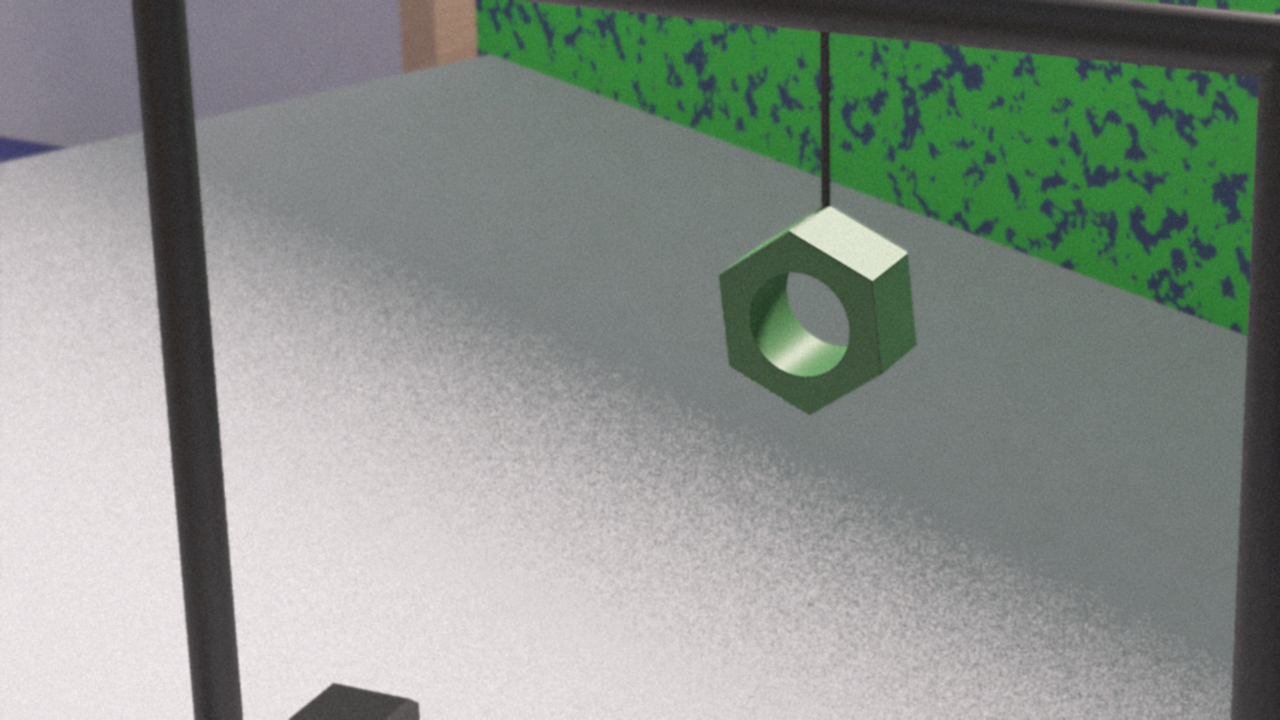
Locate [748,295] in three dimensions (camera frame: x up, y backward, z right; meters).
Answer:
(0.015, -0.734, 0.025)

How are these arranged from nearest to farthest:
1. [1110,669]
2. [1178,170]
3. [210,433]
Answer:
[210,433] → [1110,669] → [1178,170]

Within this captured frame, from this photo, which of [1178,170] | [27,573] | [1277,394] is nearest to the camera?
[1277,394]

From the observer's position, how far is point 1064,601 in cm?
102.2

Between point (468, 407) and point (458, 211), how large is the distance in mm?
226

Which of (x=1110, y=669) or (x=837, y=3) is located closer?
(x=837, y=3)

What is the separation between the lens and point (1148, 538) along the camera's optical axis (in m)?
1.065

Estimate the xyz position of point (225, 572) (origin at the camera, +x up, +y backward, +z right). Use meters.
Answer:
(-0.056, -0.857, -0.110)

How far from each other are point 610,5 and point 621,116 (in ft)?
2.559

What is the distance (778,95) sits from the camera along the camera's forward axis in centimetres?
143.8

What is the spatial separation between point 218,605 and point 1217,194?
0.512 meters

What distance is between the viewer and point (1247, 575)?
2.355 ft

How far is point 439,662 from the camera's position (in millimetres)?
995

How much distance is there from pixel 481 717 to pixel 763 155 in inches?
21.48

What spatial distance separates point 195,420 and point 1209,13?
0.296 metres

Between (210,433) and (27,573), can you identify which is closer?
(210,433)

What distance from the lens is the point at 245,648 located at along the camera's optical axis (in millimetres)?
1007

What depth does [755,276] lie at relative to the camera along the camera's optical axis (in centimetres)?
73.1

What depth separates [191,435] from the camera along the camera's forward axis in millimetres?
839

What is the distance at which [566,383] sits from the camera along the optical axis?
120.7 centimetres

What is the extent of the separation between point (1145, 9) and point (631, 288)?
2.054ft

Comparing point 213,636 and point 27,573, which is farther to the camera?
point 27,573

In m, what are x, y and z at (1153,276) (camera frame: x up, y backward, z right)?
(0.033, -1.267, 0.201)
